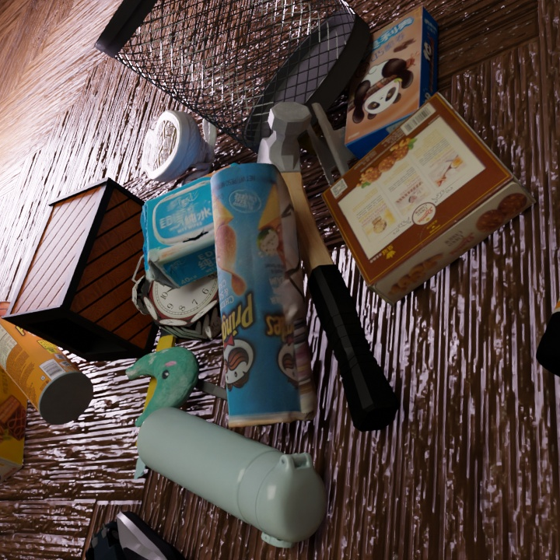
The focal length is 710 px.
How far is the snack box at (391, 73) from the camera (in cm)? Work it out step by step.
Edges: (422, 7), (356, 157)
True size across the line of sight ≈ 17.0 cm
Size in pixels = √((422 - 356)² + (157 - 7)²) = 164 px
Depth = focal length · true size / size in pixels = 710 · 17.0 / 164 = 73.6 cm
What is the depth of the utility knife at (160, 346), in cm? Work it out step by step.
Edges: (168, 334), (135, 478)
True size across the line of sight ≈ 16.6 cm
Size in pixels = √((168 - 135)² + (478 - 334)²) = 148 px
Depth = focal length · true size / size in pixels = 710 · 16.6 / 148 = 79.6 cm
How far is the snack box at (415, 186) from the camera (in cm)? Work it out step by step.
Edges: (360, 272), (495, 153)
True size across the line of sight ≈ 16.0 cm
Size in pixels = √((495 - 360)² + (272 - 153)²) = 180 px
Depth = focal length · true size / size in pixels = 710 · 16.0 / 180 = 63.1 cm
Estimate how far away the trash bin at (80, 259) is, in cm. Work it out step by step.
Edges: (102, 180), (102, 361)
True size across the line of sight ≈ 22.8 cm
Size in pixels = 361 - 180 = 181 px
Depth = focal length · true size / size in pixels = 710 · 22.8 / 181 = 89.4 cm
